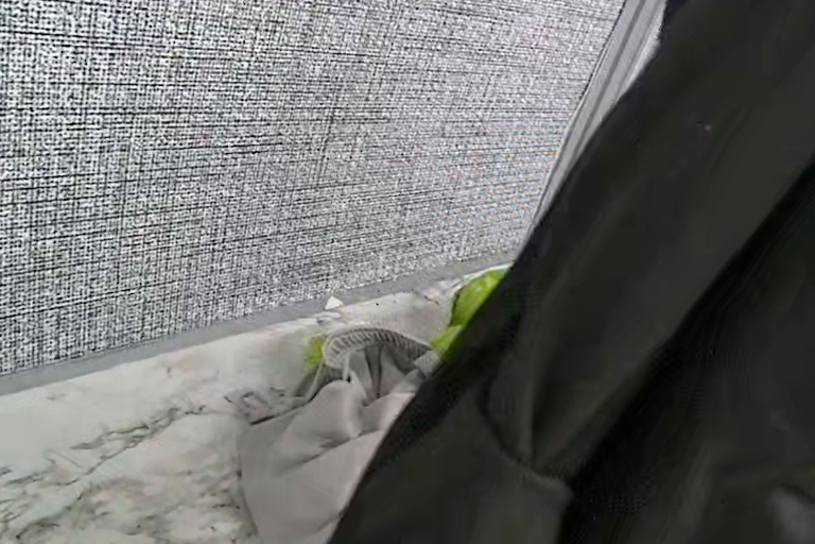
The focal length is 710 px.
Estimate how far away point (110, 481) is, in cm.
49.4
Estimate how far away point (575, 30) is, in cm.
86.0
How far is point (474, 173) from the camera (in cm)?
87.7
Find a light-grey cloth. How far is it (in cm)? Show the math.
Position in the image: (309, 447)
Edges: (257, 532), (381, 329)
Apparent span = √((381 - 257)² + (532 - 329)²) = 238 px
Real span ≈ 17.9 cm
Distance = focal length · real span / apparent span = 710 · 17.9 / 238 = 53.4 cm
